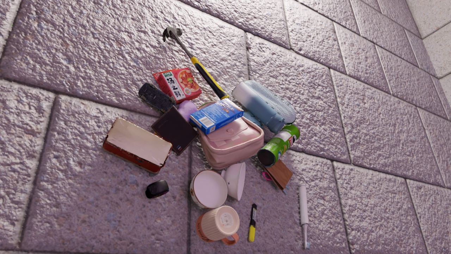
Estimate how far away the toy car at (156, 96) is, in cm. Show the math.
Edges: (140, 87), (170, 108)
True size across the view: about 11.0 cm
Size in the image = sqrt((170 - 140)^2 + (108 - 87)^2) = 37 px
Focal length: about 320 px
Distance = focal length * true size / size in the image = 320 * 11.0 / 37 = 95.1 cm
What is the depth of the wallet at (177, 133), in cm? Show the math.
Edges: (160, 116), (188, 146)
True size across the view: about 12.2 cm
Size in the image = sqrt((188 - 160)^2 + (146 - 116)^2) = 41 px
Distance = focal length * true size / size in the image = 320 * 12.2 / 41 = 95.2 cm
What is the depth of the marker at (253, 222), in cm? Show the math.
Edges: (254, 203), (250, 242)
True size across the view: about 12.2 cm
Size in the image = sqrt((254 - 250)^2 + (242 - 203)^2) = 39 px
Distance = focal length * true size / size in the image = 320 * 12.2 / 39 = 100.1 cm
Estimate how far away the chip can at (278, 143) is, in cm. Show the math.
Edges: (296, 126), (260, 163)
True size across the view: about 18.4 cm
Size in the image = sqrt((296 - 260)^2 + (163 - 126)^2) = 52 px
Distance = focal length * true size / size in the image = 320 * 18.4 / 52 = 113.2 cm
